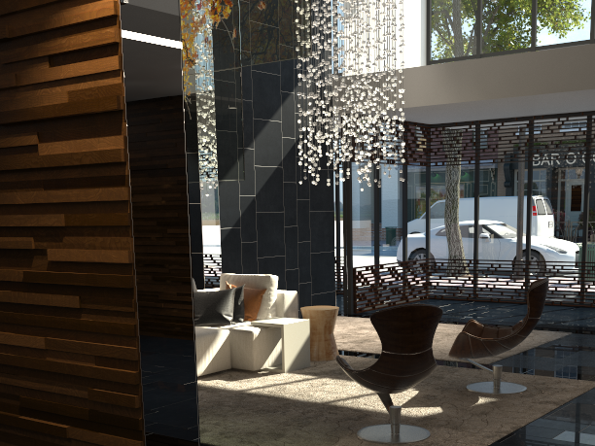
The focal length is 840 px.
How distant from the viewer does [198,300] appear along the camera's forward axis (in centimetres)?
808

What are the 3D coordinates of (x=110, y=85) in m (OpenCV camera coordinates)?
(-0.69, -0.49, 3.25)

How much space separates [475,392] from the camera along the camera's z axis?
6.65m

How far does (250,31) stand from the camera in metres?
4.45

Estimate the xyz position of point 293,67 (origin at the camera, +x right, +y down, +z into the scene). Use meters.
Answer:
(-0.05, -1.93, 11.12)

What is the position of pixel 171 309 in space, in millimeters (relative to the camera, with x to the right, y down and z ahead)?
(-506, 350, 3376)

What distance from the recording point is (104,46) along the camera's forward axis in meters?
3.26

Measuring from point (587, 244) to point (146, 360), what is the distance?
10.2 metres

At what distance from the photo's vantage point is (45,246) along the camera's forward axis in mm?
3534

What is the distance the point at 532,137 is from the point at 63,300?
10.4 m

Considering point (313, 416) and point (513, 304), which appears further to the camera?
point (513, 304)

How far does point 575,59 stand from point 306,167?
11.6ft

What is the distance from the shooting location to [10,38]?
142 inches

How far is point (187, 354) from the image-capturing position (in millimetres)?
3438

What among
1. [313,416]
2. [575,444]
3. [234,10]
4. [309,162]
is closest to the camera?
[234,10]

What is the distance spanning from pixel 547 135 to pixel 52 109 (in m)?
10.4

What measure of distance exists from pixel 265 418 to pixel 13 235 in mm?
2841

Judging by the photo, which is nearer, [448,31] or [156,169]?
[156,169]

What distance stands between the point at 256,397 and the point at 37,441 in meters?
3.14

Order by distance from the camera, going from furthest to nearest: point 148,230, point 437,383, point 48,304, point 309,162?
1. point 309,162
2. point 437,383
3. point 48,304
4. point 148,230

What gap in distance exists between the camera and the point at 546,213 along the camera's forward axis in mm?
12663

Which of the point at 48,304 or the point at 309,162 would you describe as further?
the point at 309,162

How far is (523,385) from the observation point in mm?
6895
